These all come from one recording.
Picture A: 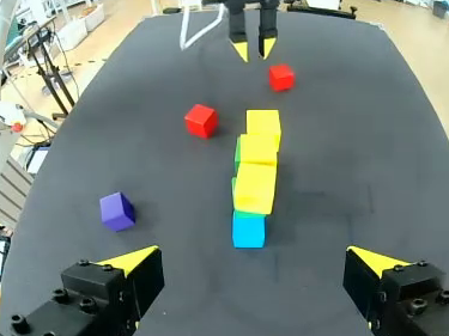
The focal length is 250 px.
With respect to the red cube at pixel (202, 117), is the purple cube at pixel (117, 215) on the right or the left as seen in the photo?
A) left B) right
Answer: A
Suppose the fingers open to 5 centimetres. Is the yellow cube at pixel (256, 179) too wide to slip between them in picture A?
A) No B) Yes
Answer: A
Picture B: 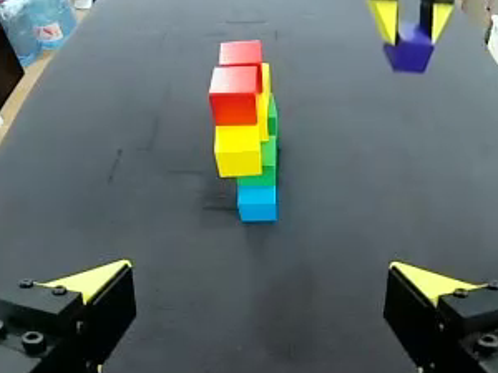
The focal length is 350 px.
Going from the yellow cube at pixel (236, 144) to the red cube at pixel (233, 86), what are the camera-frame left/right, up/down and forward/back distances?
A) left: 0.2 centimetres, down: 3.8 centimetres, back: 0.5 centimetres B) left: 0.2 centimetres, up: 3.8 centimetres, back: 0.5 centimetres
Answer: B
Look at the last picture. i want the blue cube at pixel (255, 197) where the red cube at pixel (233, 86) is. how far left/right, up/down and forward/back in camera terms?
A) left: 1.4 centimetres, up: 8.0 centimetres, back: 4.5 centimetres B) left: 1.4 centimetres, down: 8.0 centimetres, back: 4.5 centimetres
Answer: A
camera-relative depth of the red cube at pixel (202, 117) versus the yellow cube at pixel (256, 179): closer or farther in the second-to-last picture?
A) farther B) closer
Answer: A
